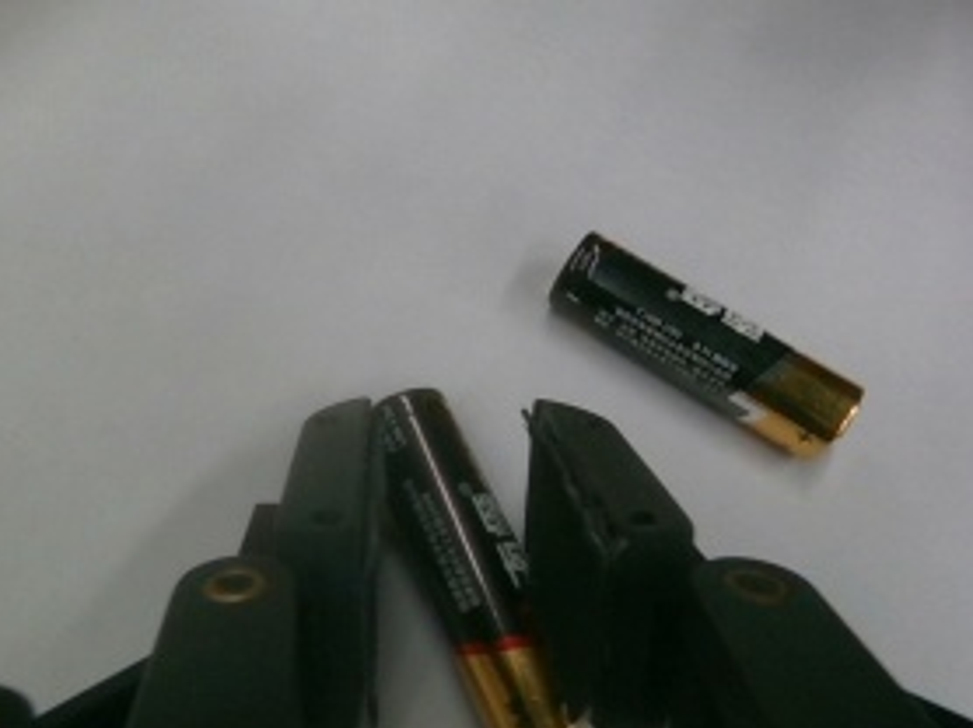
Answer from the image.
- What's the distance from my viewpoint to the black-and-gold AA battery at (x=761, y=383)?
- 11.7 centimetres.
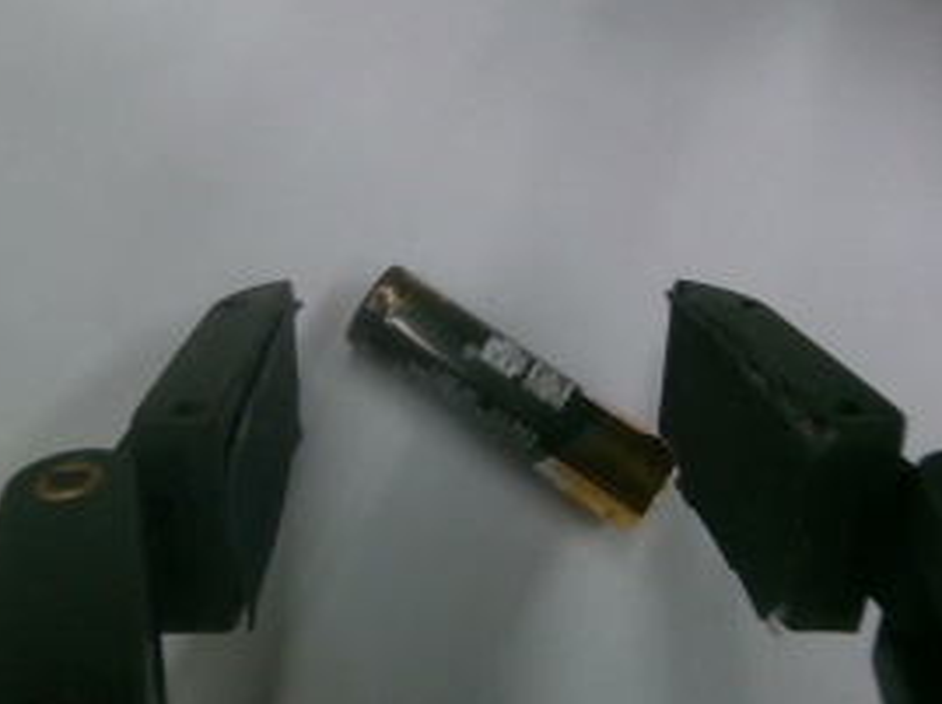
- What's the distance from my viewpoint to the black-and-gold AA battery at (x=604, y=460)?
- 10.5 centimetres.
